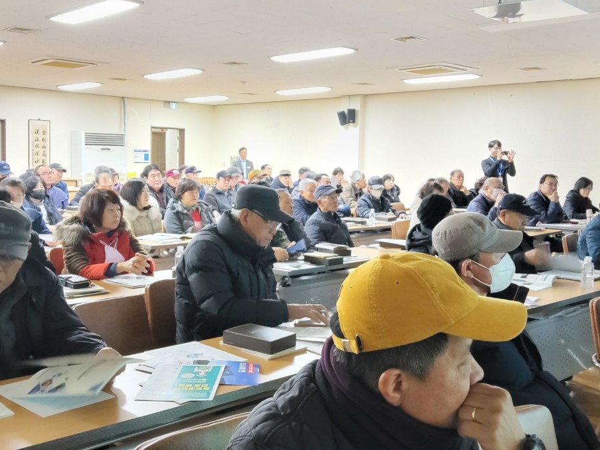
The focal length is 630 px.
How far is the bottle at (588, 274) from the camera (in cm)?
342.2
